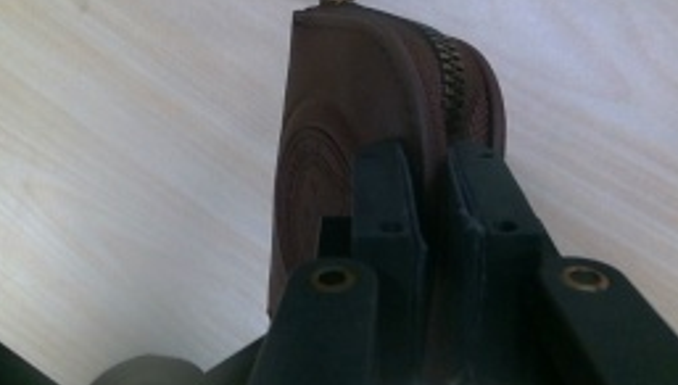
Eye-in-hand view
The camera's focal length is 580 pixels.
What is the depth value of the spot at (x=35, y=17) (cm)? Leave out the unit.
24.3
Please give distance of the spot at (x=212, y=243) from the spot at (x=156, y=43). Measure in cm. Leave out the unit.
8.6
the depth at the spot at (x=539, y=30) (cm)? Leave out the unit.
20.9
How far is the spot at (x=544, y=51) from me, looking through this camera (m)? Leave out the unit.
0.210
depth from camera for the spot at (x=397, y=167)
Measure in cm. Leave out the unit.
10.1
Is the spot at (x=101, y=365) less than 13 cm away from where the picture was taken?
No.
